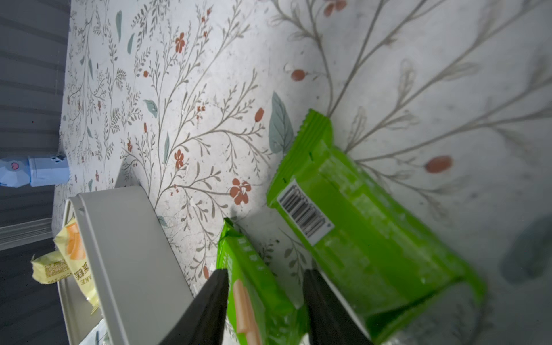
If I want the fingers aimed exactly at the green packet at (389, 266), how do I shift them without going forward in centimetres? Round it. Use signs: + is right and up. (+4, +3)
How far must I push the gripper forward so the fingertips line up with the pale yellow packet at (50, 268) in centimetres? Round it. 8
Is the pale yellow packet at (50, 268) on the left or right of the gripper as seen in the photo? left
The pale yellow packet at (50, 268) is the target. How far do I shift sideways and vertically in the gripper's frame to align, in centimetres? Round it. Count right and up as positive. (-25, -10)
